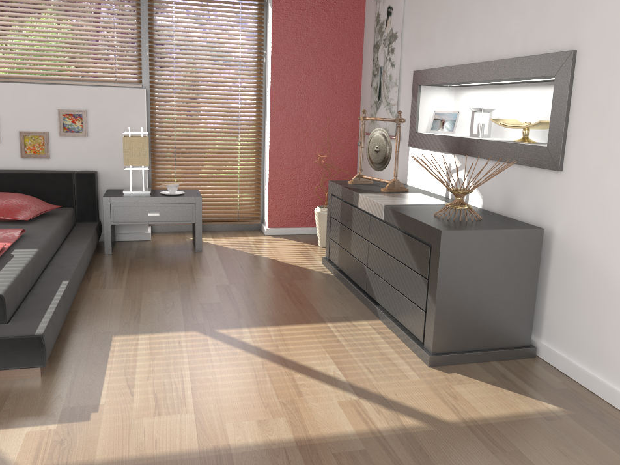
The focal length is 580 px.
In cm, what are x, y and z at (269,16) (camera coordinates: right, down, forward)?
(-34, -179, 478)

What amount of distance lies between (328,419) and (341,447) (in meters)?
0.18

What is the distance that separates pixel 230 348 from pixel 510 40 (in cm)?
204

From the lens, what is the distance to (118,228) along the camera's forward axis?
463 cm

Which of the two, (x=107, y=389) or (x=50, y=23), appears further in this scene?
(x=50, y=23)

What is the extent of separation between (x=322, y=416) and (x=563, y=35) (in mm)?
1892

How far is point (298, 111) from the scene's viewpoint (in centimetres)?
489

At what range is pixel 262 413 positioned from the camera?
210cm

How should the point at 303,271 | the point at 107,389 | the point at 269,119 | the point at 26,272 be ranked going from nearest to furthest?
the point at 107,389 < the point at 26,272 < the point at 303,271 < the point at 269,119

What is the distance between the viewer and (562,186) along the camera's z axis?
253 centimetres

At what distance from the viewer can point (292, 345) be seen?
2.71 metres

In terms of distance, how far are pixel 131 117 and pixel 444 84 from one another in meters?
2.39

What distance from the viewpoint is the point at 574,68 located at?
243cm

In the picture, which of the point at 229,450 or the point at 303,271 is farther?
the point at 303,271

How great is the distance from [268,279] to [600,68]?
2246 mm

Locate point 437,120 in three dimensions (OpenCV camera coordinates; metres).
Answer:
(0.85, -0.74, 3.83)

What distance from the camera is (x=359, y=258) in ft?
11.3

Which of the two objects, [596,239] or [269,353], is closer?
[596,239]

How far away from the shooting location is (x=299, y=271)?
3.94m

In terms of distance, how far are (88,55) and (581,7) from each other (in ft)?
12.0

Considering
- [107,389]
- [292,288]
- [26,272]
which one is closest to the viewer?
[107,389]

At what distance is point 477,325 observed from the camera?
2575 millimetres

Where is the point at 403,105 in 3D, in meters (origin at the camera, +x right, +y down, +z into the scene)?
(0.67, -0.92, 4.14)
